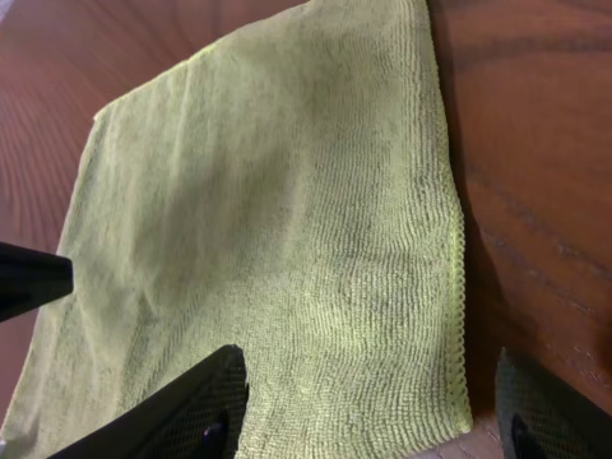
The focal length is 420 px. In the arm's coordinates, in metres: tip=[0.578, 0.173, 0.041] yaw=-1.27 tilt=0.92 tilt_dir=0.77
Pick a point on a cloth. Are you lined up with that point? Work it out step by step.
Cloth: at (262, 233)
Spot straight below the gripper: (436, 381)
Offset right in the image ≈ -0.085 m
Offset up in the image ≈ 0.064 m
Image right, in the arm's axes = (cos(yaw), sin(yaw)) = (cos(-1.27), sin(-1.27)) = (0.296, -0.955)
Image up, in the arm's axes = (-sin(yaw), cos(yaw)) = (0.955, 0.296)
Move = offset right * image right + offset up * image up = -0.085 * (0.296, -0.955) + 0.064 * (0.955, 0.296) = (0.036, 0.100) m
New position = tip + move = (0.578, 0.173) + (0.036, 0.100) = (0.614, 0.273) m
Length of the move = sqrt(0.036^2 + 0.100^2) = 0.106 m
Lined up (within 0.02 m)? 0.106 >= 0.02, so no
